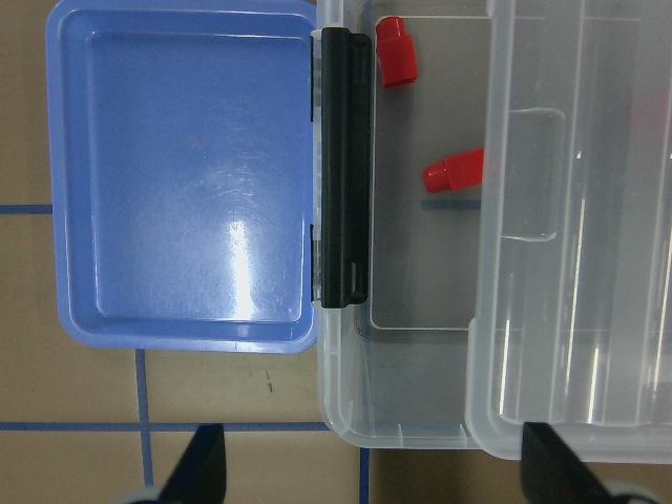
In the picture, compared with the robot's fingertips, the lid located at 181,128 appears higher.
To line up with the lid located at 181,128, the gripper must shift left.
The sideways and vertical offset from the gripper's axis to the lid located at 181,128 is 16.8 cm left and 14.7 cm up.
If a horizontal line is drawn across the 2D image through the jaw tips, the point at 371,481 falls below it.
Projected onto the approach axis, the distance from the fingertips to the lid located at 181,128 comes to 33.7 cm.
